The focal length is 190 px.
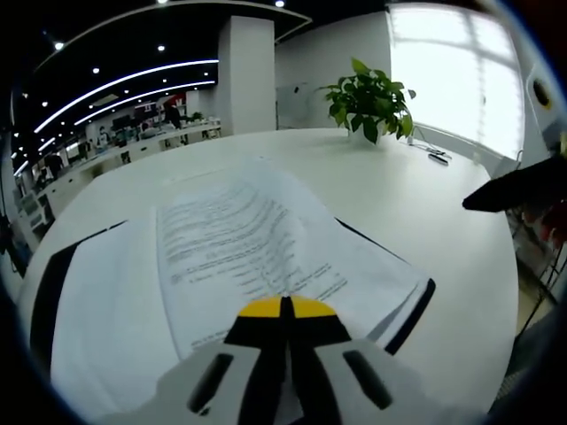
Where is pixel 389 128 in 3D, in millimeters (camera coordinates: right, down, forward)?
(438, -352, 640)

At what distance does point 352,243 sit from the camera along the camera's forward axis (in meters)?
0.167

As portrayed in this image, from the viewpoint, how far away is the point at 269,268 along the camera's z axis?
14.4 centimetres

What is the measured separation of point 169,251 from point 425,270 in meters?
0.257

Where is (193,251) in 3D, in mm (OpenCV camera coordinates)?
(-88, 37, 160)

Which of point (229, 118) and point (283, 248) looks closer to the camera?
point (283, 248)

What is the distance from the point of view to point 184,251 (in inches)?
6.26

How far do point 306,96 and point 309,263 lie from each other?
3287 mm

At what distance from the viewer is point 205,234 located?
0.184 metres

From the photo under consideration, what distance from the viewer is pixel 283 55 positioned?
2833 mm

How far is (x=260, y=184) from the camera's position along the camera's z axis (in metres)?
0.292

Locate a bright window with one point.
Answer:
(451, 70)

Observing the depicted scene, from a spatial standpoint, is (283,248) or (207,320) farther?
(283,248)

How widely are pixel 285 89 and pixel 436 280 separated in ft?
12.372

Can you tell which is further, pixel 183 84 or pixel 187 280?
pixel 183 84

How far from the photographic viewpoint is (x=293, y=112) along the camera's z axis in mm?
3079

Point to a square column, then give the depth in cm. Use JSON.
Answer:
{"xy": [245, 75], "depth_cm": 213.2}

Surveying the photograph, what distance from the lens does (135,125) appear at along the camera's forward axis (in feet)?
10.391

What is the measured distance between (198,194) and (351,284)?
0.810 ft
